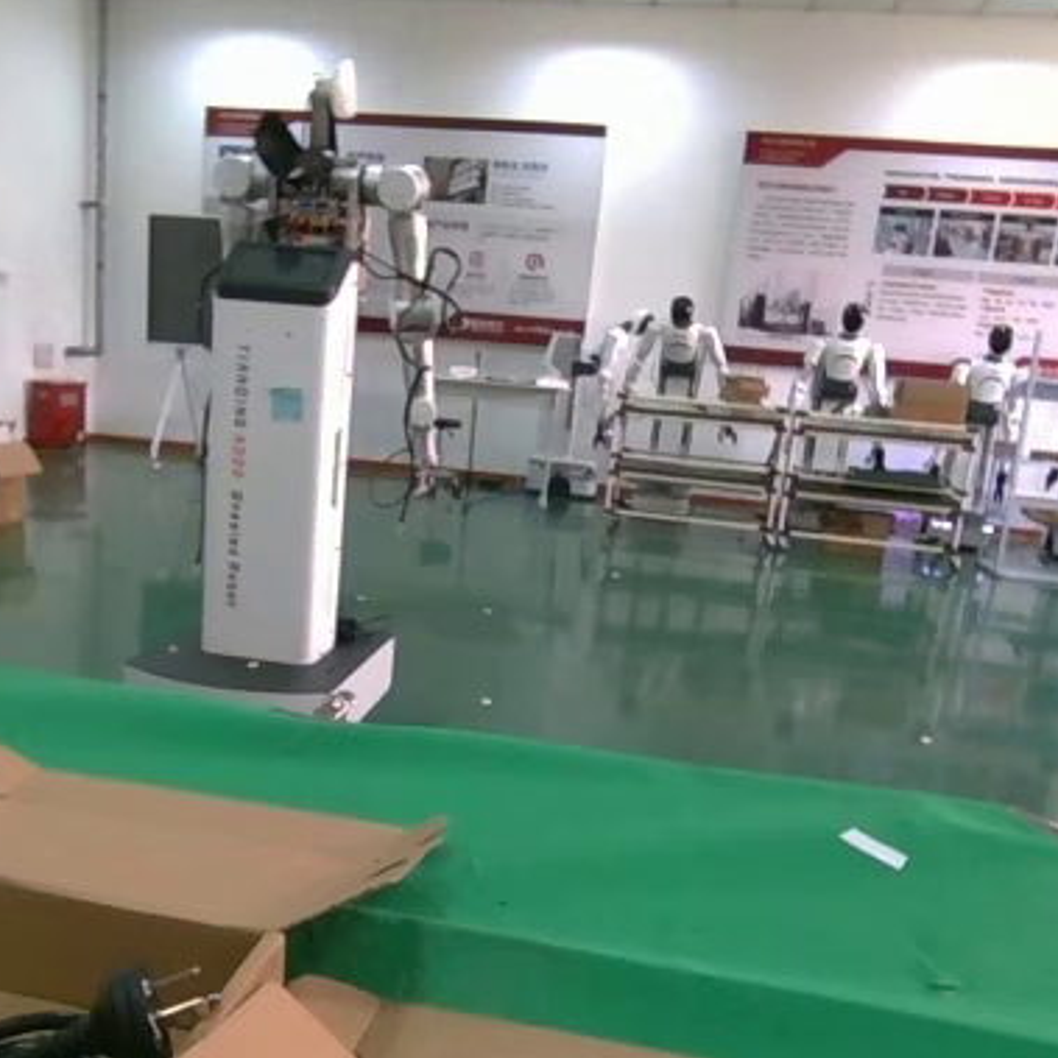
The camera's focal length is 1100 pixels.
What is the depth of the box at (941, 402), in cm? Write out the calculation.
Physical span ≈ 34.1 cm
Edges: (898, 397), (967, 405)
Apparent span = √((967 − 898)² + (405 − 397)²) = 69 px
Distance from the camera = focal length × physical span ÷ apparent span = 1100 × 34.1 ÷ 69 = 543.6 cm
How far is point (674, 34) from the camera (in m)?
5.862
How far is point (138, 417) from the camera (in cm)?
686.2
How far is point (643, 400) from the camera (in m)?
5.764
